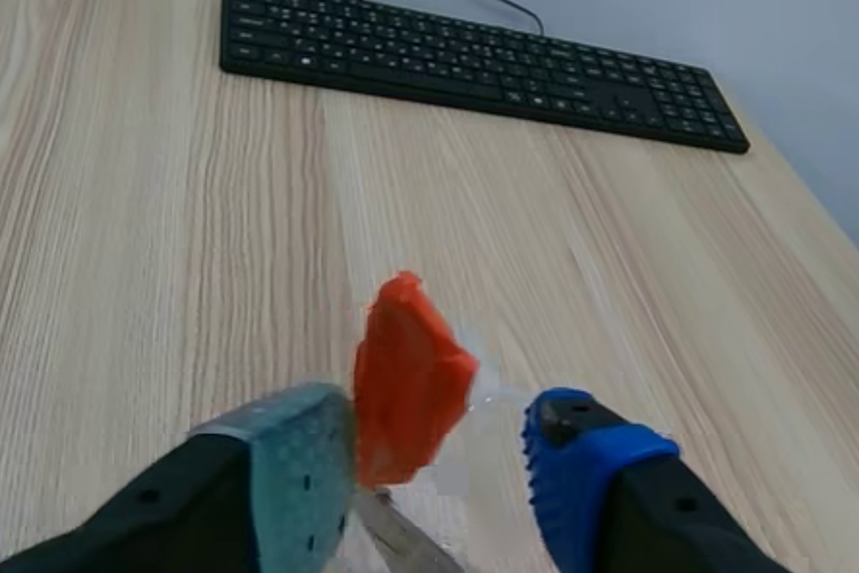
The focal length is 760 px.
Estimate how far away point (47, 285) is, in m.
0.335
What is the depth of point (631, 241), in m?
0.490
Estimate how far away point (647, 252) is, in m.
0.487
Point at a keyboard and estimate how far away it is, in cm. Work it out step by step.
Location: (480, 59)
Endpoints: (221, 20), (723, 100)
Size in the image = √((723 - 221)² + (100 - 20)²) = 508 px
True size ≈ 40.4 cm
Depth = focal length × true size / size in the image = 760 × 40.4 / 508 = 60.4 cm
